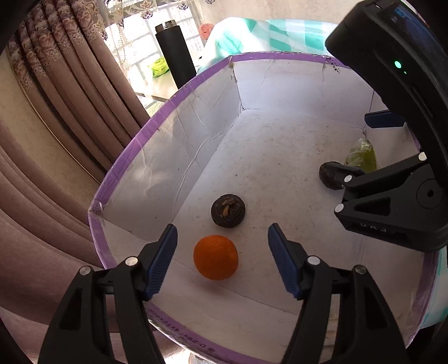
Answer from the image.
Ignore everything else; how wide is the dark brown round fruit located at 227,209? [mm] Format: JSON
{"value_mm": 39}
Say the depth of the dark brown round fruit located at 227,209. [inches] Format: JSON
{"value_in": 7.4}
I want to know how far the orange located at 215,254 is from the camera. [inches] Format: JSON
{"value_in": 5.8}
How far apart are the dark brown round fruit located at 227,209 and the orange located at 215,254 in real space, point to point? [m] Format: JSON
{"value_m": 0.057}
